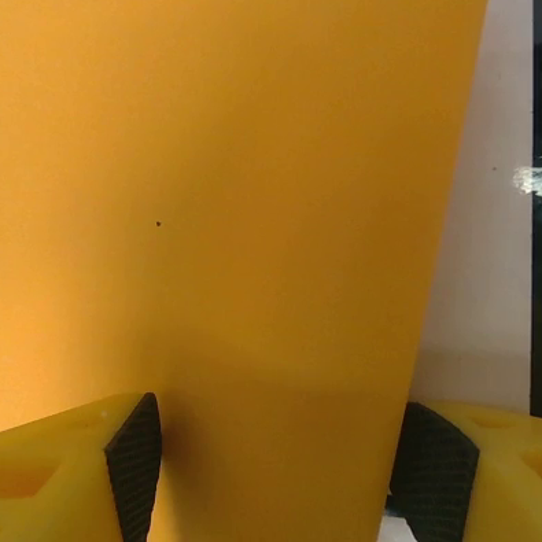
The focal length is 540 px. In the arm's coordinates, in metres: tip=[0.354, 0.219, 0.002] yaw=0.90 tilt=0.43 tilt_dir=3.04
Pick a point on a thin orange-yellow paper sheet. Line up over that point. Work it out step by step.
Thin orange-yellow paper sheet: at (209, 163)
Where the gripper would land: (288, 418)
Gap right in the image ≈ -0.009 m
Gap up in the image ≈ 0.044 m
Image right, in the arm's axes = (cos(yaw), sin(yaw)) = (cos(0.90), sin(0.90)) = (0.622, 0.783)
Image up, in the arm's axes = (-sin(yaw), cos(yaw)) = (-0.783, 0.622)
Move = gap right × image right + gap up × image up = -0.009 × (0.622, 0.783) + 0.044 × (-0.783, 0.622) = (-0.040, 0.020) m
New position = tip + move = (0.354, 0.219) + (-0.040, 0.020) = (0.314, 0.239) m
Length of the move = √((-0.040)² + 0.020²) = 0.045 m
Lined up to begin with (within 0.02 m)? 0.045 ≥ 0.02, so no
